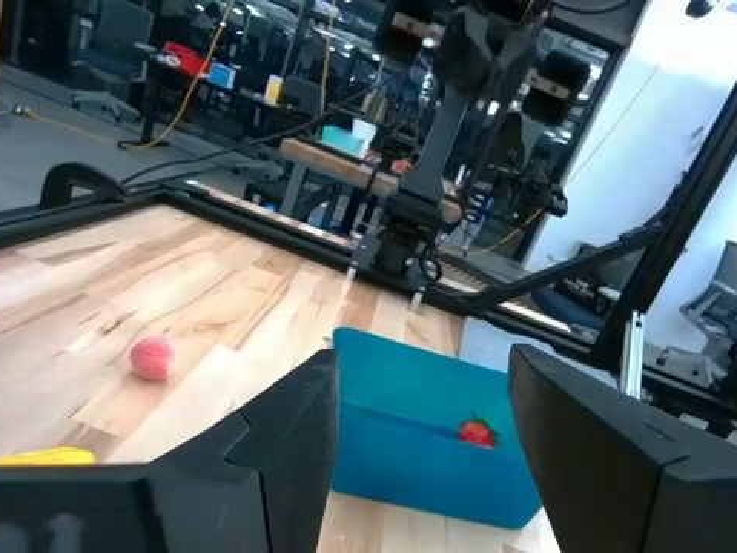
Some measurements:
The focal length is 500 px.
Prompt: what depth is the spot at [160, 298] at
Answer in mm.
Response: 499 mm

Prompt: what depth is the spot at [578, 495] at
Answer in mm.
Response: 76 mm

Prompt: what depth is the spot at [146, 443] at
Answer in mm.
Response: 323 mm

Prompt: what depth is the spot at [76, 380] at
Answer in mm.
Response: 354 mm

